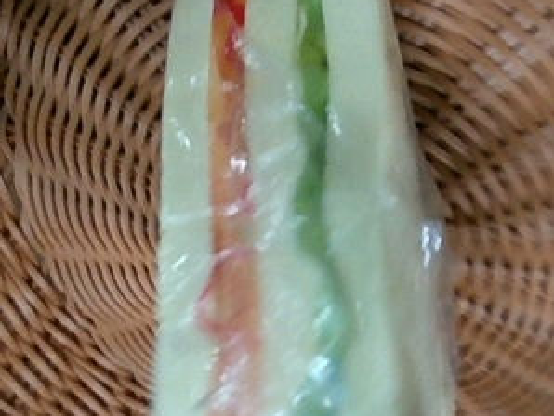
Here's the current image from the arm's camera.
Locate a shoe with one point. No shoe in this image.
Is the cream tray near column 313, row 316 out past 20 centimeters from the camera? Not in frame.
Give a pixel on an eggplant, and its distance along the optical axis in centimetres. Not in this picture.
